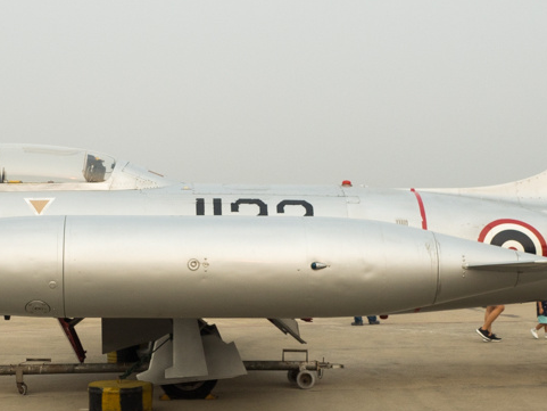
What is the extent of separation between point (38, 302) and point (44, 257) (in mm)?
307

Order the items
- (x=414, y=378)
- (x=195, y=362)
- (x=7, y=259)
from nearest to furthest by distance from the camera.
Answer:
(x=7, y=259), (x=195, y=362), (x=414, y=378)

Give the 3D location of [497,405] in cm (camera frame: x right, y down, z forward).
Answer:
(225, 203, 838)

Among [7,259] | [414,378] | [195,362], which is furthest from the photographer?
[414,378]

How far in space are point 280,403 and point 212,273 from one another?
3.53 meters

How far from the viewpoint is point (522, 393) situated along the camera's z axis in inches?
358

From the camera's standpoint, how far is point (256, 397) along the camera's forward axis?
8.64m

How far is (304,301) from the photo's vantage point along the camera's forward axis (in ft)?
17.5

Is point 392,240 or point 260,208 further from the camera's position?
point 260,208

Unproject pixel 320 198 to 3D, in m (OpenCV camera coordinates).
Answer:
(0.47, -0.06, 8.55)

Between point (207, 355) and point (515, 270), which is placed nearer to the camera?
point (515, 270)

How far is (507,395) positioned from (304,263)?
15.2 feet

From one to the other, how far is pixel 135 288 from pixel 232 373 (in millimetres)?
3392

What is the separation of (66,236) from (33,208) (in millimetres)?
2889

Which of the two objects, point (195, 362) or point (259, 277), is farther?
point (195, 362)

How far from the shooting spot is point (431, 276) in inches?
219

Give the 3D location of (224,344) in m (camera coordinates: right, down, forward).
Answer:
(-0.52, 1.48, 8.55)

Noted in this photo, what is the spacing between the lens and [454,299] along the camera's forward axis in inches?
238

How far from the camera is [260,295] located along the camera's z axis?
5284mm

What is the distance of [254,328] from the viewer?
54.4 ft

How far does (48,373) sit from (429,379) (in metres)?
4.56

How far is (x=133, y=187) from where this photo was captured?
8277 millimetres

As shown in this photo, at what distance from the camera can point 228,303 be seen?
209 inches
